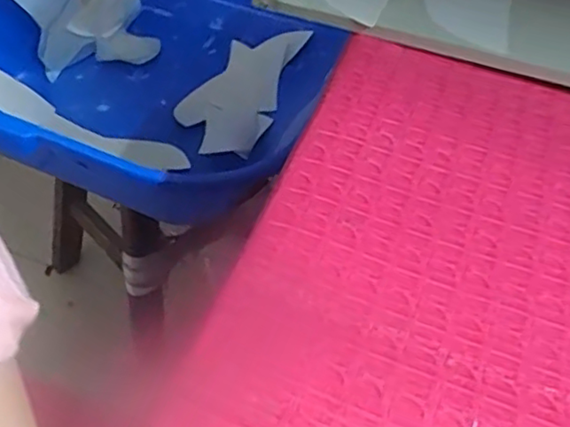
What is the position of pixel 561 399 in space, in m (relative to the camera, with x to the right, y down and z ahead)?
(0.112, 0.075, 0.289)

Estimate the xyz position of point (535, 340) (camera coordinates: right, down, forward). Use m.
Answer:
(0.110, 0.056, 0.310)

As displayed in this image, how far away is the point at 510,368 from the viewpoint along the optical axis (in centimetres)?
29.8

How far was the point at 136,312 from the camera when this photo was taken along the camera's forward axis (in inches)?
40.60

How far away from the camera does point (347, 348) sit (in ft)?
0.956

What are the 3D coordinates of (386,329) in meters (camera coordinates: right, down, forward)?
(0.044, 0.051, 0.302)

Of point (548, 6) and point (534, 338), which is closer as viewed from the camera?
point (534, 338)

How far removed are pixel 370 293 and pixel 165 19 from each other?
0.881m

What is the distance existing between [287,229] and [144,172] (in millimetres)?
252

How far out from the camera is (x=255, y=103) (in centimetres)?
91.2

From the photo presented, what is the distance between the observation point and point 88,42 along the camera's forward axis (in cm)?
93.1

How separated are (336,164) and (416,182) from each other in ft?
0.146

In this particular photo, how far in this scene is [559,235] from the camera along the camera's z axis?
14.00 inches

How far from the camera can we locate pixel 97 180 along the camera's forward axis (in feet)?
2.186

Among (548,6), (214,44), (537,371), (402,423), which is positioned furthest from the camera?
(214,44)

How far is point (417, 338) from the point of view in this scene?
0.983ft

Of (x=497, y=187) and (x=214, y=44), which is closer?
(x=497, y=187)

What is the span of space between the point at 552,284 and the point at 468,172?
79 millimetres

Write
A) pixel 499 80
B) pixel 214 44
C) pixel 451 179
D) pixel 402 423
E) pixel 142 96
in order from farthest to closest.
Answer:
pixel 214 44 > pixel 142 96 > pixel 499 80 > pixel 451 179 > pixel 402 423

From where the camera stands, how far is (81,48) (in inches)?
36.59

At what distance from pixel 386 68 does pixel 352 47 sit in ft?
0.116

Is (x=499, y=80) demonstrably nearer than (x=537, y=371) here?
No

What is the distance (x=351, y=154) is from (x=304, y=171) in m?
0.031
